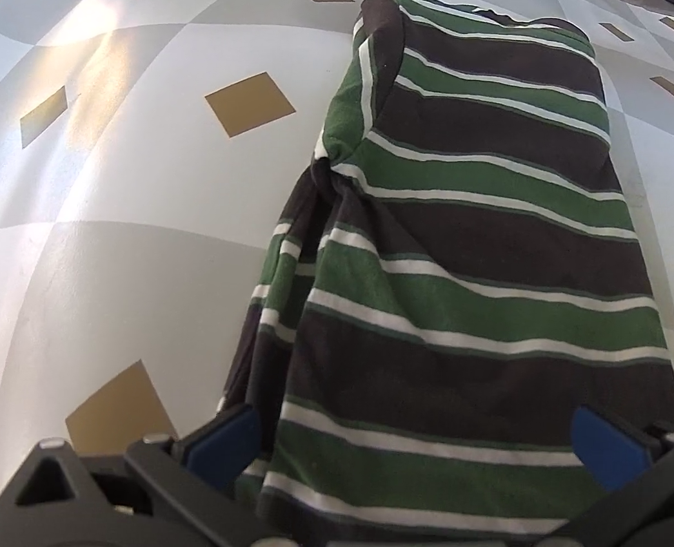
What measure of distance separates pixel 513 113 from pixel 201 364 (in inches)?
8.49

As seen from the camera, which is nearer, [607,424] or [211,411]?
[607,424]

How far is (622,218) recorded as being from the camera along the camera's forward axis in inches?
9.53

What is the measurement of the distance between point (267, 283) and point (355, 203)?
0.051 m

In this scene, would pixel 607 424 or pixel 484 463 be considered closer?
pixel 607 424

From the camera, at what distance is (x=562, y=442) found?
16.8 cm

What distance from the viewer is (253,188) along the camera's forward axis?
0.234 meters

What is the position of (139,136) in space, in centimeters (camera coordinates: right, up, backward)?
(-11.5, 7.8, -25.2)

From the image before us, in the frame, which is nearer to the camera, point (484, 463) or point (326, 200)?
point (484, 463)

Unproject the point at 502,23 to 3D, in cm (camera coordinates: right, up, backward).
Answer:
(11.8, 19.3, -31.5)

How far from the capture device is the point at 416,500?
150 millimetres

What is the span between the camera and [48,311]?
0.199 meters

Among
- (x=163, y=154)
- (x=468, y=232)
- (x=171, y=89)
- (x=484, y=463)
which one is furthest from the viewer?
(x=171, y=89)

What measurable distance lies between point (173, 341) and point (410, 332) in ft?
0.315

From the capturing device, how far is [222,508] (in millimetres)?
73

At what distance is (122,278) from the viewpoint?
202 mm

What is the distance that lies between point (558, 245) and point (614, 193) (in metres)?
0.075

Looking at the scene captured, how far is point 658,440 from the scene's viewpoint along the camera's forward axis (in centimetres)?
8.3

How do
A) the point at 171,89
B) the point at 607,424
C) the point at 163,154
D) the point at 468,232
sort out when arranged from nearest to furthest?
the point at 607,424 < the point at 468,232 < the point at 163,154 < the point at 171,89

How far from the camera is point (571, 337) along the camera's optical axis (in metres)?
0.194

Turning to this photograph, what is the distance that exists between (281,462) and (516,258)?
137mm

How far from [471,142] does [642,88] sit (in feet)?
0.794

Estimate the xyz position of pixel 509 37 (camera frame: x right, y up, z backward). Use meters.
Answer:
(0.116, 0.170, -0.297)
